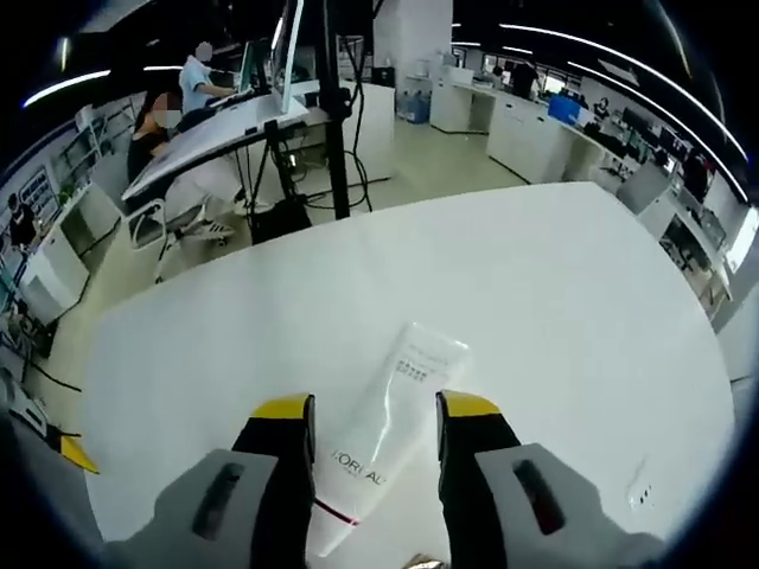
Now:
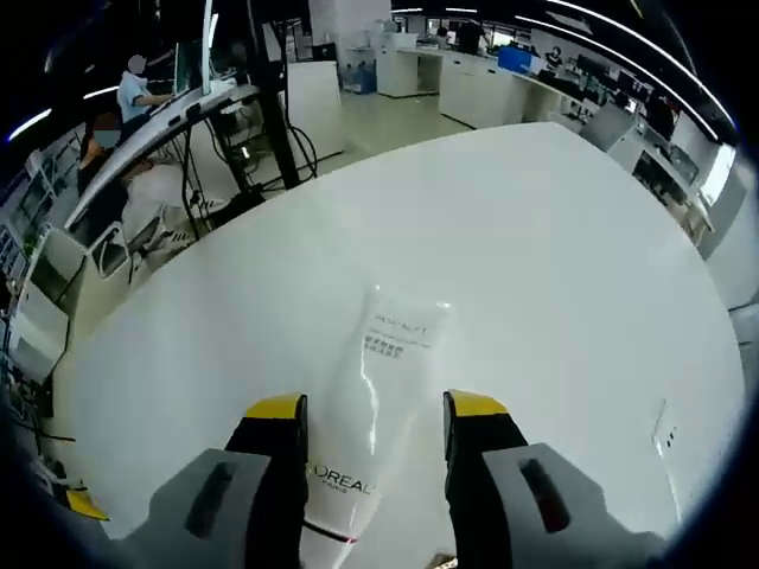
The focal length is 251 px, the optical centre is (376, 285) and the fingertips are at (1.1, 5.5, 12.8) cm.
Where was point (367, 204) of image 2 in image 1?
[415, 245]
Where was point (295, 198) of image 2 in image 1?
[351, 226]
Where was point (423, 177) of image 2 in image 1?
[469, 227]
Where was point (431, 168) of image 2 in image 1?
[476, 220]
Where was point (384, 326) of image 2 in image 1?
[415, 354]
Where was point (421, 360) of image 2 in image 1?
[440, 387]
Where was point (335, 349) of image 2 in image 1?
[367, 366]
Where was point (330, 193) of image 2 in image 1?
[383, 229]
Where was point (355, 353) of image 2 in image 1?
[386, 373]
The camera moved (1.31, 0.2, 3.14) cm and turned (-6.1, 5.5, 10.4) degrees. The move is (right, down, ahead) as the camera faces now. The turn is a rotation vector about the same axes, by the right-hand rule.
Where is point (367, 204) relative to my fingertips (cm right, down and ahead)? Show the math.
Same point in image 1: (415, 245)
Lens distortion: too large to triangulate
Depth by eye ~ 23.7 cm
Right of the camera ~ -0.9 cm
Down from the camera ~ -8.0 cm
From the fingertips = (right, down, depth) - fingertips = (-0.9, -8.0, 23.7) - (1.1, 5.5, 12.8) = (-2.0, -13.5, 10.9) cm
Between the fingers? no
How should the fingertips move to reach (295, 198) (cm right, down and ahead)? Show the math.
Same point in image 1: (351, 226)
Lens distortion: too large to triangulate
Depth by eye ~ 25.0 cm
Right of the camera ~ -8.7 cm
Down from the camera ~ -9.4 cm
From the fingertips = (right, down, depth) - fingertips = (-8.7, -9.4, 25.0) - (1.1, 5.5, 12.8) = (-9.8, -14.9, 12.2) cm
Between the fingers? no
